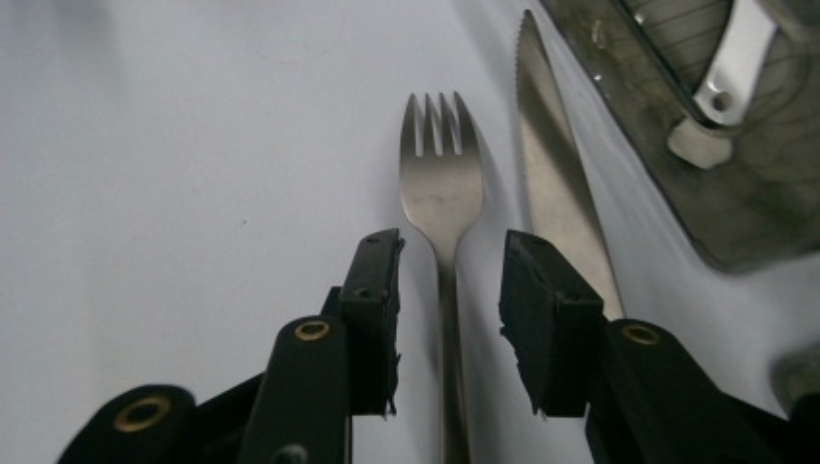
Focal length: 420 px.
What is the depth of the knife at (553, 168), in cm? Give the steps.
Actual size ≈ 1.8 cm
Opposite edges: (526, 176), (580, 161)
Apparent size = √((580 − 526)² + (176 − 161)²) = 56 px
Depth = focal length × actual size ÷ apparent size = 420 × 1.8 ÷ 56 = 13.5 cm
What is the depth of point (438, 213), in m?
0.11
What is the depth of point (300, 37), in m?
0.16
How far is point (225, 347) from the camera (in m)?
0.13
